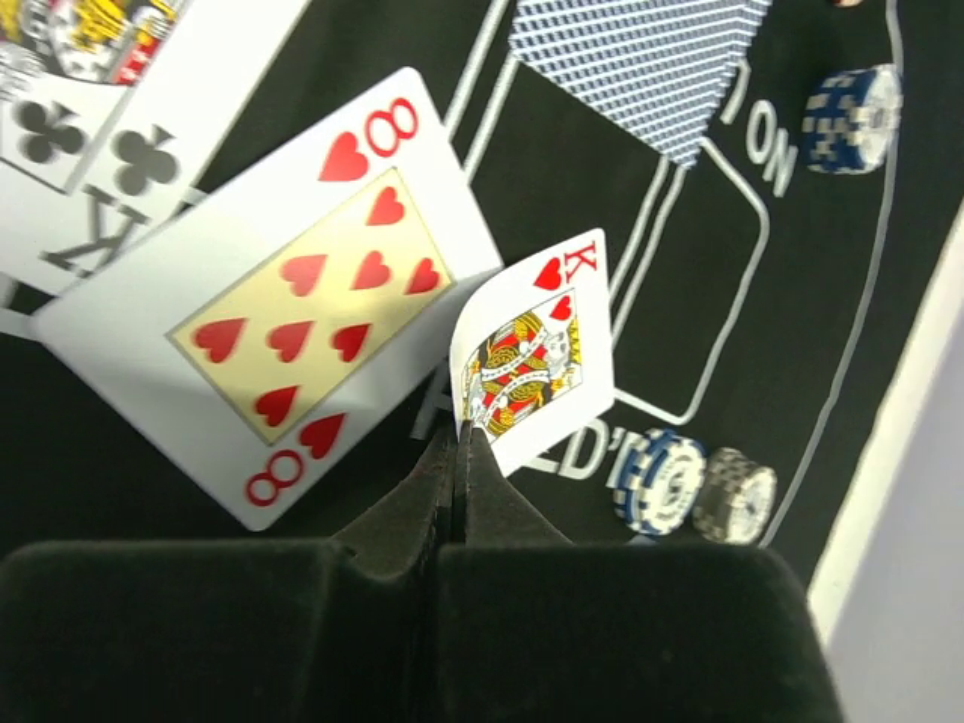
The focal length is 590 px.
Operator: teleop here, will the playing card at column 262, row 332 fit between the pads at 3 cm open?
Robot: No.
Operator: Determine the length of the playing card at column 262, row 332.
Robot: Approx. 8.8 cm.
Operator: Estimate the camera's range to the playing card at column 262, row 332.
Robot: Approx. 11.9 cm.
